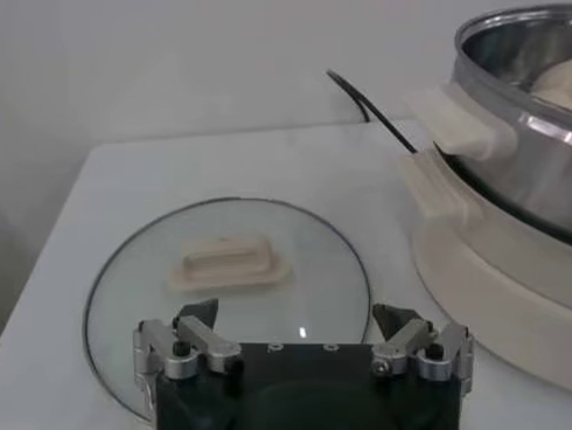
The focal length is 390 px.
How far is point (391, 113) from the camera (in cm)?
64.0
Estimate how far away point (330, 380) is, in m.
0.140
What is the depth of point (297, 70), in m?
0.571
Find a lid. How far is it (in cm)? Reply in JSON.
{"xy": [309, 306], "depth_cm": 36.7}
